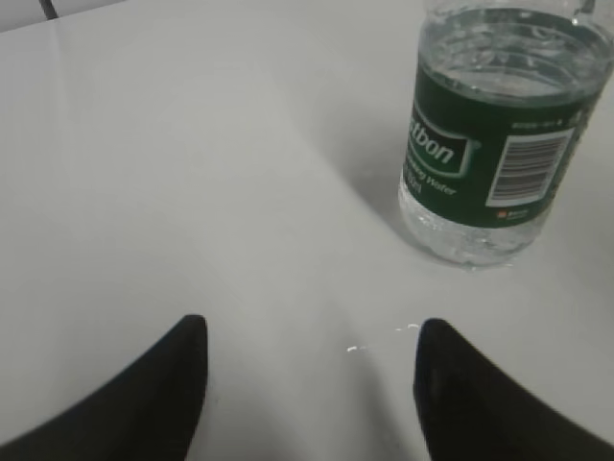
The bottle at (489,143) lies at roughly 142 millimetres from the camera.
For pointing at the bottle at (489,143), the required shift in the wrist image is up.
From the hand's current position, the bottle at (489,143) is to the right.
